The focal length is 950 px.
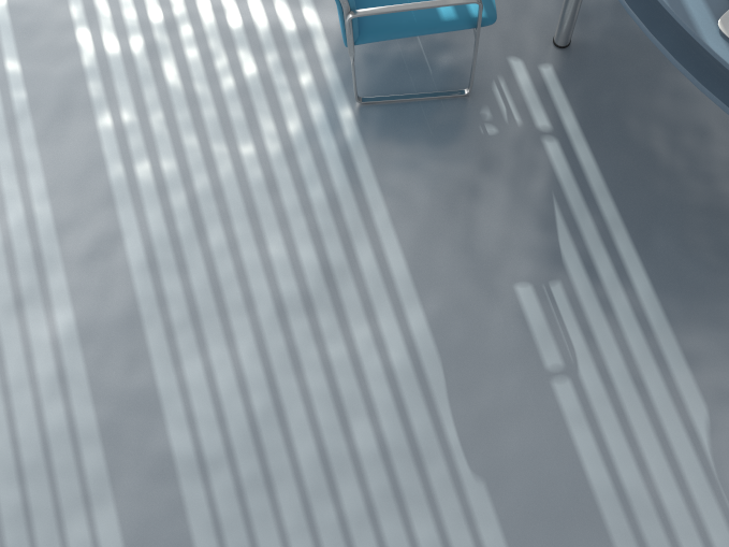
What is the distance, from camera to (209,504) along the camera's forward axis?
2.85 m

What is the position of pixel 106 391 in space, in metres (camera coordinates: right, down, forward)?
(-0.80, 0.37, 2.97)

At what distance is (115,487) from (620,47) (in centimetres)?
222

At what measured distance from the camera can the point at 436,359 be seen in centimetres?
296

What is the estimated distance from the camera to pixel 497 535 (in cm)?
278

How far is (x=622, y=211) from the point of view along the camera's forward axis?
310 centimetres

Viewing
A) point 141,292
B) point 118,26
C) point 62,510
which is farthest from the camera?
point 118,26

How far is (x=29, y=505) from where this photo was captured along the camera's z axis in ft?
9.40

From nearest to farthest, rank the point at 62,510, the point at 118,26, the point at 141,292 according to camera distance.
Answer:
the point at 62,510 < the point at 141,292 < the point at 118,26

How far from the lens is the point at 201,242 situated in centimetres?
312

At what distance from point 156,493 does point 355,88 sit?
4.73ft

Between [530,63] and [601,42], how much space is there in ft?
0.87

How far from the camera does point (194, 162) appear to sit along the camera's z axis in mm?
3220

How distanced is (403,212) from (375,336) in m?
0.43

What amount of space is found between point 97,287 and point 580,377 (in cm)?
156

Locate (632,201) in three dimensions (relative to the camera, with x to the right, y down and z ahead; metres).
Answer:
(0.88, -0.24, 3.11)

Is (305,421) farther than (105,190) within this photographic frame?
No

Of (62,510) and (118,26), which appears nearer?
(62,510)

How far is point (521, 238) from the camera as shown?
3085 millimetres

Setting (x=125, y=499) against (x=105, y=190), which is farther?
(x=105, y=190)

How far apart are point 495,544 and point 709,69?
1.44 m

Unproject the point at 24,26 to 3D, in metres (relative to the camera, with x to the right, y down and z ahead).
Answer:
(-1.24, -0.90, 3.43)

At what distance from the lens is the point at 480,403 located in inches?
115
